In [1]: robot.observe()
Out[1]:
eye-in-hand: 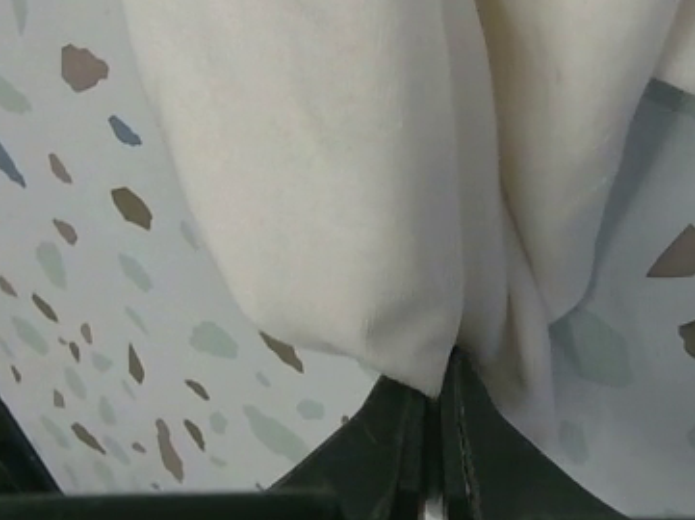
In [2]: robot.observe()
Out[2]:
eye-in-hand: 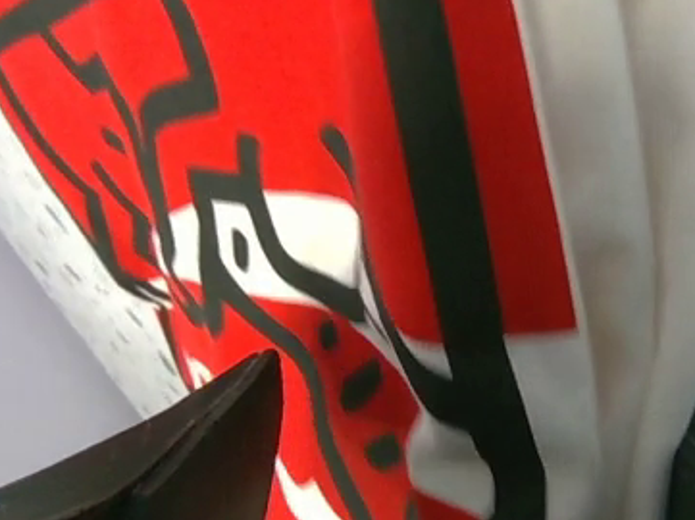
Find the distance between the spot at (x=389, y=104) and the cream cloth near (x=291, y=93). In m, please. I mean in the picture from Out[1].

0.017 m

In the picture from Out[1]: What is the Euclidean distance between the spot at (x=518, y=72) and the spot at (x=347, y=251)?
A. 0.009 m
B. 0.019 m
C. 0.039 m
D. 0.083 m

C

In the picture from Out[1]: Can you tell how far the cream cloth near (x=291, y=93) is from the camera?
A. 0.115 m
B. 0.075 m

A

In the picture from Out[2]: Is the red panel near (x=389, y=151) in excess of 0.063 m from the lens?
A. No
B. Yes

B

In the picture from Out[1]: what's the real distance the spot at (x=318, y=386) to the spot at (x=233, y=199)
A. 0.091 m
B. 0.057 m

A

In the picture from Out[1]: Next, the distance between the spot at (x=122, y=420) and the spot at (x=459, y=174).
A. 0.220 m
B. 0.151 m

A

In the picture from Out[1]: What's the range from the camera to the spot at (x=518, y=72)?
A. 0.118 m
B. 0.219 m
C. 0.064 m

A

